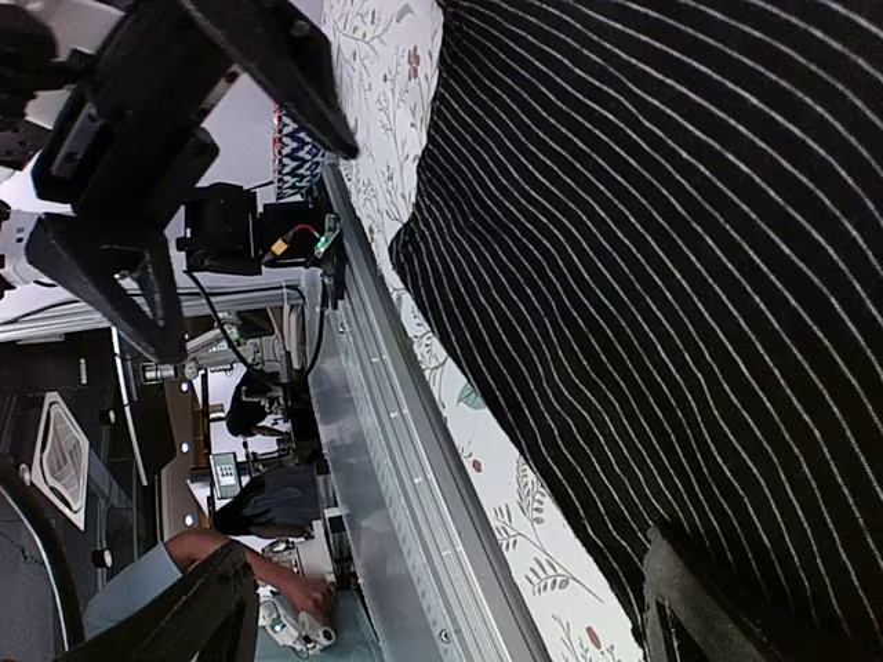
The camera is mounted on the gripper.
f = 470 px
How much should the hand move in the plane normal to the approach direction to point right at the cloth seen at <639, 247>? The alignment correction needed for the cloth seen at <639, 247> in the gripper's own frame is 3.8 centimetres right and 6.4 centimetres up.
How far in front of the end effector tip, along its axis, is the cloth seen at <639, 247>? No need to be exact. In the pointing direction, the distance still to close between the jaws and the cloth seen at <639, 247> is 1 inch.
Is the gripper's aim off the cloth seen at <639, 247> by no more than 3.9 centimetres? no
